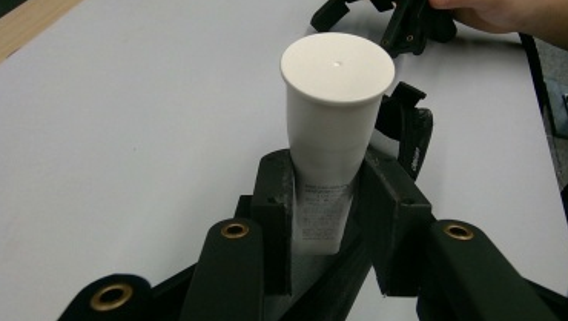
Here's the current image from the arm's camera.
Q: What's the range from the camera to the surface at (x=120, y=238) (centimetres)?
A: roughly 22.8 centimetres
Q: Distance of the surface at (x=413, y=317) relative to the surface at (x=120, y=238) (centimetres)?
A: roughly 19.5 centimetres
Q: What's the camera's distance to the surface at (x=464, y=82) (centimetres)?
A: roughly 32.3 centimetres
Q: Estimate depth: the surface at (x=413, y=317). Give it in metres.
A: roughly 0.198 metres
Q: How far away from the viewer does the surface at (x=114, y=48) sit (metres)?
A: roughly 0.351 metres
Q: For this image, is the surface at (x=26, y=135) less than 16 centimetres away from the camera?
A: no
